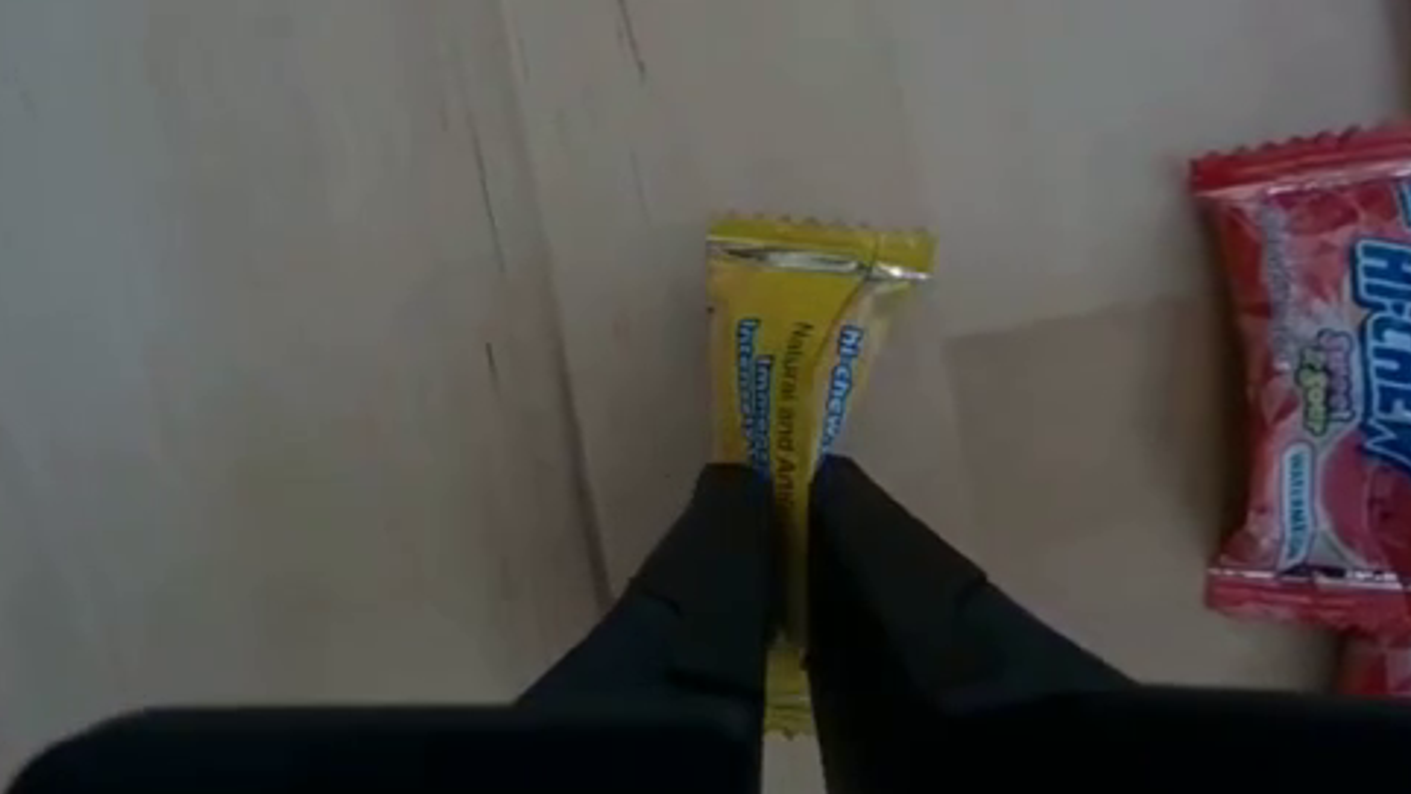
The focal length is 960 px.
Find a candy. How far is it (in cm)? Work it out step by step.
Position in the image: (1318, 200)
Endpoints: (1322, 136), (1340, 625)
Span in pixels = sqrt((1340 - 1322)^2 + (625 - 136)^2) = 489 px
True span: about 6.0 cm
Depth = focal length * true span / span in pixels = 960 * 6.0 / 489 = 11.8 cm
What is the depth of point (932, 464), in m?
0.119
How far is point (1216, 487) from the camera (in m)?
0.122
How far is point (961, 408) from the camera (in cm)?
11.9
